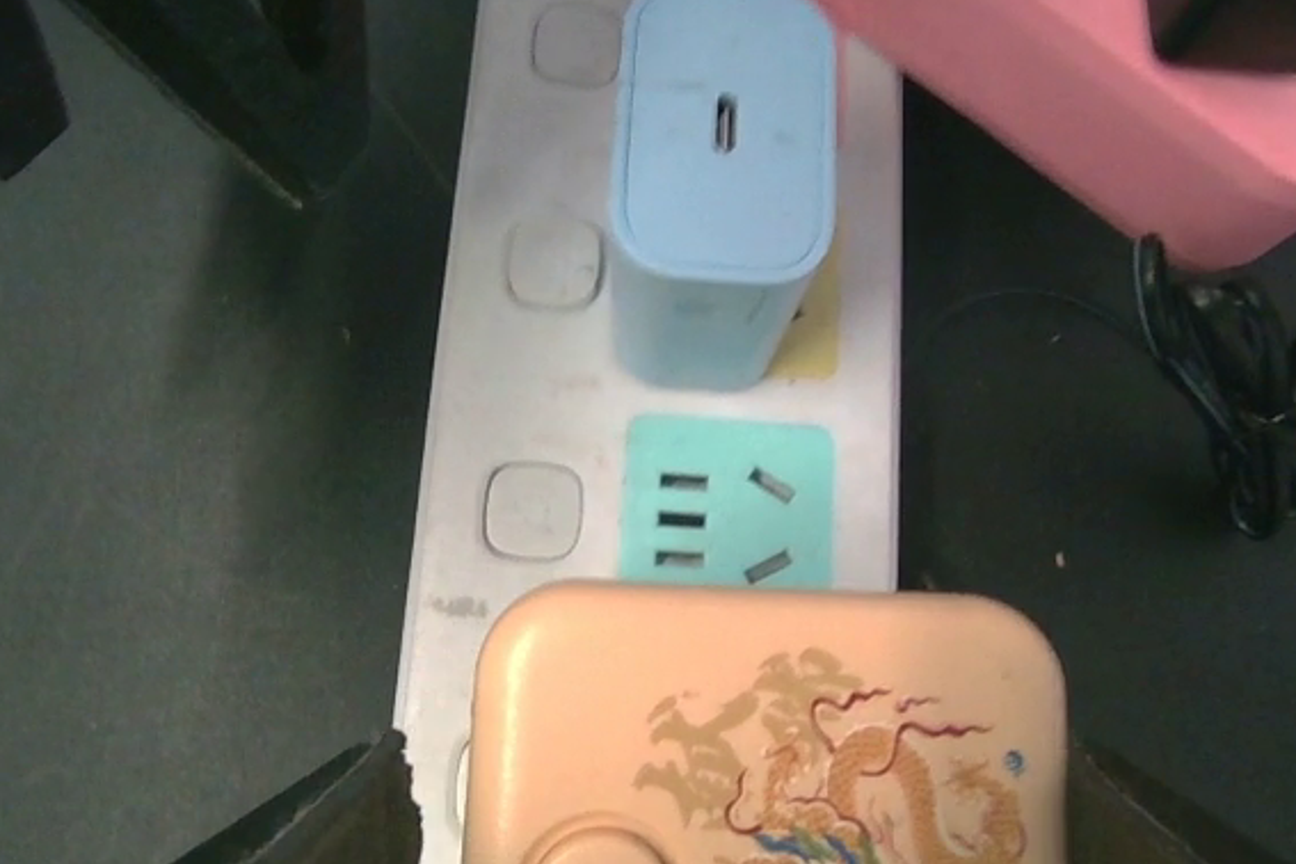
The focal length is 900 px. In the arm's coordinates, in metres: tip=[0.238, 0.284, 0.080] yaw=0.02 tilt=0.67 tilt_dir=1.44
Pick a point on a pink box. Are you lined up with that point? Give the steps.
Pink box: at (1016, 19)
Spot straight below the gripper: (725, 789)
Offset right in the image ≈ 0.045 m
Offset up in the image ≈ 0.105 m
Image right, in the arm's axes = (cos(yaw), sin(yaw)) = (cos(0.02), sin(0.02)) = (1.000, 0.020)
Image up, in the arm's axes = (-sin(yaw), cos(yaw)) = (-0.020, 1.000)
Move = offset right · image right + offset up · image up = 0.045 · (1.000, 0.020) + 0.105 · (-0.020, 1.000) = (0.043, 0.106) m
New position = tip + move = (0.238, 0.284) + (0.043, 0.106) = (0.281, 0.390) m
Length of the move = √(0.043² + 0.106²) = 0.114 m
Lined up (within 0.02 m)? 0.114 ≥ 0.02, so no
